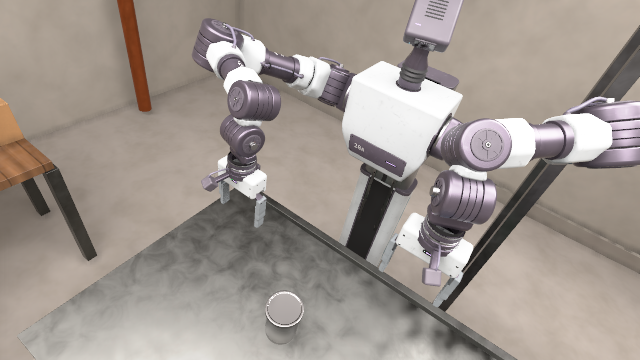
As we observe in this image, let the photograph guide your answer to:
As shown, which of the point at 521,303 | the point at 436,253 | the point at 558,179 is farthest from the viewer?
the point at 558,179

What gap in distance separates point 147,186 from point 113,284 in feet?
5.031

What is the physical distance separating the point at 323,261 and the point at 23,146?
137.8 cm

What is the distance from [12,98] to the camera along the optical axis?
2.217 m

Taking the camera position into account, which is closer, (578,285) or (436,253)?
(436,253)

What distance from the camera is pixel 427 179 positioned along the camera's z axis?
2.822 meters

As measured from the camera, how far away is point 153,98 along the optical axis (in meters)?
3.044

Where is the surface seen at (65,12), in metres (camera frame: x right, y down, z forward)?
(-1.633, -1.074, 2.225)

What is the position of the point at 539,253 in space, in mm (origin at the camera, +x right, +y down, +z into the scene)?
(1524, 510, 2409)

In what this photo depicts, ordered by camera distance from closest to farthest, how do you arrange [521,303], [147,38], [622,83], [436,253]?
[436,253] → [622,83] → [521,303] → [147,38]

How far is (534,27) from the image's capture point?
2126 mm

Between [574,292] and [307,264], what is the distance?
2081mm

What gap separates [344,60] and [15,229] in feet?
8.308

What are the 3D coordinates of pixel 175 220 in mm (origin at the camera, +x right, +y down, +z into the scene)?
(-881, 247, 2116)

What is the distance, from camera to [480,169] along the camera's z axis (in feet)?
1.535

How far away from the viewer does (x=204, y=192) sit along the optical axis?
7.623 ft

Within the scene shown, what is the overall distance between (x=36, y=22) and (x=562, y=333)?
362.1 centimetres

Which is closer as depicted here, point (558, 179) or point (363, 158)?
point (363, 158)

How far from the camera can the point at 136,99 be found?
295.0 cm

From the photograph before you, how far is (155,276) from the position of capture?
92.5 cm

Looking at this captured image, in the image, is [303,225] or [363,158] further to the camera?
[303,225]

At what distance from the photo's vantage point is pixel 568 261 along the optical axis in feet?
7.864

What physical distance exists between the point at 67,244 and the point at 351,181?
1.817 m
